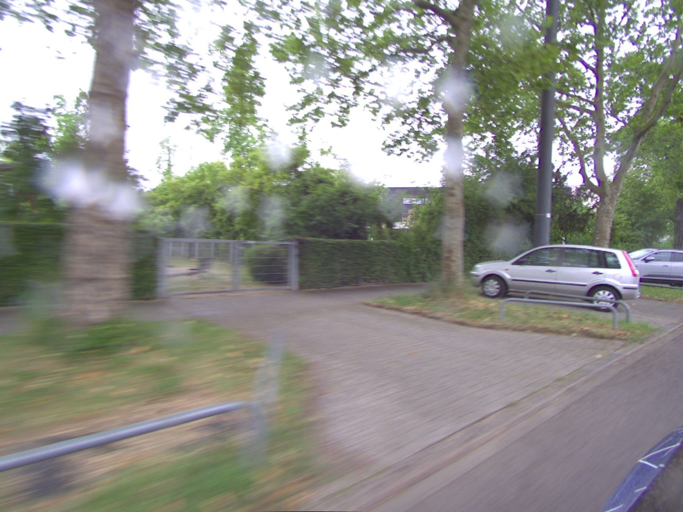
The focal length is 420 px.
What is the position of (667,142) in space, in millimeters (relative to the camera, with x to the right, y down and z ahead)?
(17141, -5800, 23582)

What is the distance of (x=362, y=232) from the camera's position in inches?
649

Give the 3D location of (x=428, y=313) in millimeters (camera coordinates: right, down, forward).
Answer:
(1703, 1094, 8468)

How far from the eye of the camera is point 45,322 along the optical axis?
440 centimetres

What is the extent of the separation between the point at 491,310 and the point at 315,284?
15.8 ft

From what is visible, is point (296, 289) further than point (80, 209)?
Yes

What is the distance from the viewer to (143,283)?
8.47 m

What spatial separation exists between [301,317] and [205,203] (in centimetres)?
1864

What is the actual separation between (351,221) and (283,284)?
15.8 ft

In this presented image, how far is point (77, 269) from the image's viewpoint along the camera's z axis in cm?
445

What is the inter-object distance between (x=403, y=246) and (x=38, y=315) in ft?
37.2

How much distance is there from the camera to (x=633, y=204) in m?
37.4

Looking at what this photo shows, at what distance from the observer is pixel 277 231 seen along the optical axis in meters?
13.1

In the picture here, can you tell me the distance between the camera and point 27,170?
7848mm

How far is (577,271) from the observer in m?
10.9

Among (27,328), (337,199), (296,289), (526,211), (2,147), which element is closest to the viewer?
(27,328)

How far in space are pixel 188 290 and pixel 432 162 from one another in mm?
11070

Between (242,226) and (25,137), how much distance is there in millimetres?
13107

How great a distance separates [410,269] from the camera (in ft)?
48.1

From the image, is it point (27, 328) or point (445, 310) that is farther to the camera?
point (445, 310)

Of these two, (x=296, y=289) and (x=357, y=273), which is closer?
(x=296, y=289)

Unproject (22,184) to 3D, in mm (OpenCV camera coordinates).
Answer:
(-6260, -1346, 7901)

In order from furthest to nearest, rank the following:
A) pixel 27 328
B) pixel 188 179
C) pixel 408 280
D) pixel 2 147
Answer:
pixel 188 179, pixel 408 280, pixel 2 147, pixel 27 328
